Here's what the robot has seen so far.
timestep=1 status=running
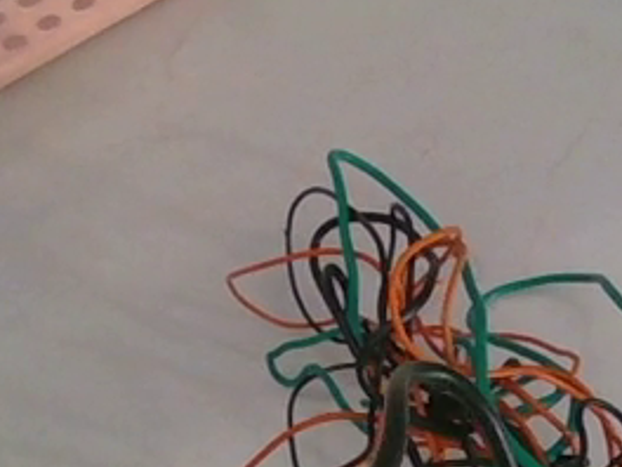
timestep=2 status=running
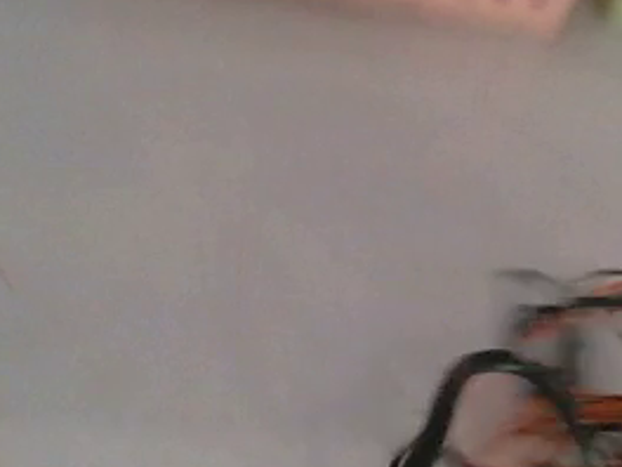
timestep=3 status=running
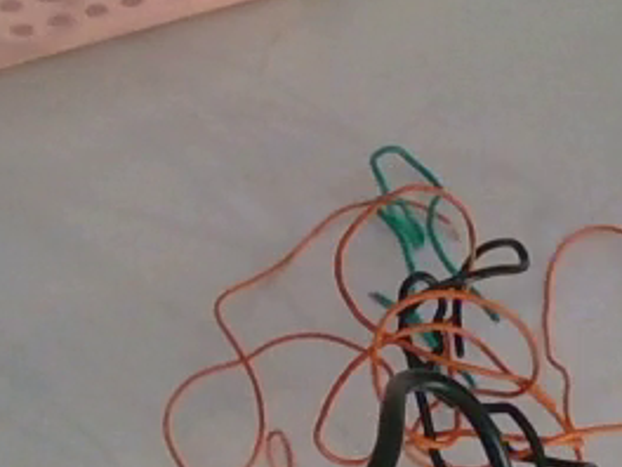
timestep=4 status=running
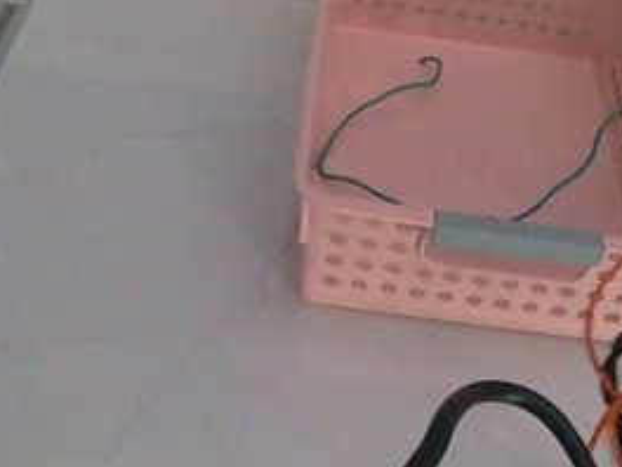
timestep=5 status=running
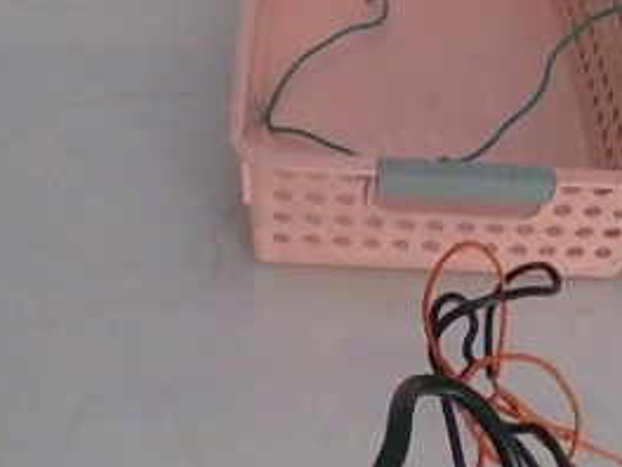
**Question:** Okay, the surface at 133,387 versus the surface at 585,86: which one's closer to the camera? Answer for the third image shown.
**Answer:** The surface at 133,387.

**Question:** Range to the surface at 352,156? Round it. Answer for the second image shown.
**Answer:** 34 cm.

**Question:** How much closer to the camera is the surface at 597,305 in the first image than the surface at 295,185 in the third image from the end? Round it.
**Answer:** 7 cm.

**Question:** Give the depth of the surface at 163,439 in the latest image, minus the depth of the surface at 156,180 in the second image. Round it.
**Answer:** 8 cm.

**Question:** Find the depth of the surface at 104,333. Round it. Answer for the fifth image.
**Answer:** 44 cm.

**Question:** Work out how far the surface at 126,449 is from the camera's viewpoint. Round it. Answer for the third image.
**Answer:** 32 cm.

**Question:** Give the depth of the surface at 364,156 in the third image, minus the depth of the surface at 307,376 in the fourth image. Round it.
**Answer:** -8 cm.

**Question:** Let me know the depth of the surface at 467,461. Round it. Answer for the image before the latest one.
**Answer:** 42 cm.

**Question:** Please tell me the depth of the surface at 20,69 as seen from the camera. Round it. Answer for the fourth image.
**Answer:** 60 cm.

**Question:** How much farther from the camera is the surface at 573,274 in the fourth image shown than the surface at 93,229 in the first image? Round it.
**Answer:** 10 cm.

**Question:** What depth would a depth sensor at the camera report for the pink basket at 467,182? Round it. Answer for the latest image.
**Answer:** 40 cm.

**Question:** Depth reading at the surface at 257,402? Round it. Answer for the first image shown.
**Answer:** 31 cm.

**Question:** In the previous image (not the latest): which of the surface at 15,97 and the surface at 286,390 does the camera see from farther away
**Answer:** The surface at 15,97.

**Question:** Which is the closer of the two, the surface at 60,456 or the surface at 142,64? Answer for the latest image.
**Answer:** The surface at 60,456.

